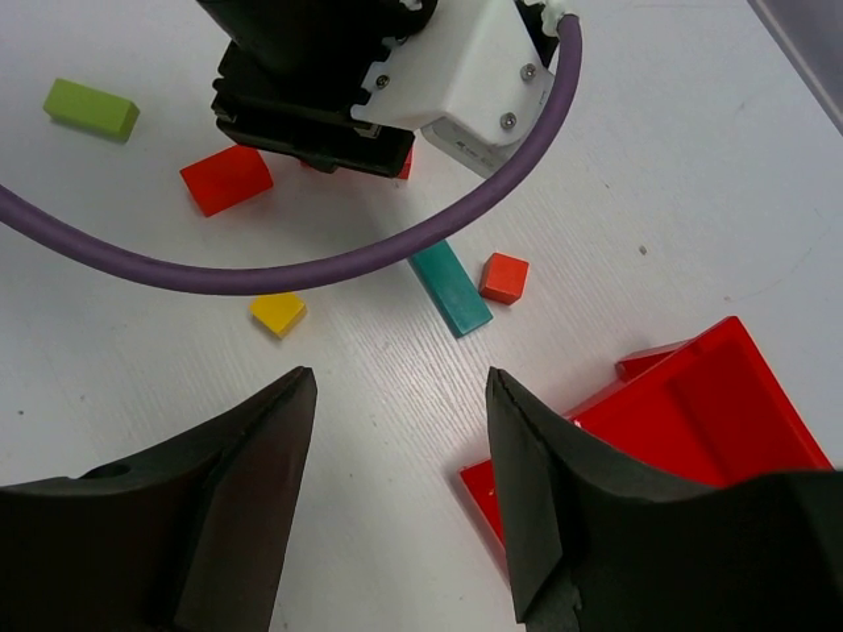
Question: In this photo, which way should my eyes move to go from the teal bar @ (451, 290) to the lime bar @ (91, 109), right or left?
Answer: Left.

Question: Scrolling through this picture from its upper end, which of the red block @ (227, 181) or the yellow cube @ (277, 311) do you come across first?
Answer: The red block.

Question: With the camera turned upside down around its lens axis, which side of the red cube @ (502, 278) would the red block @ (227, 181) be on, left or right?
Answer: Right.

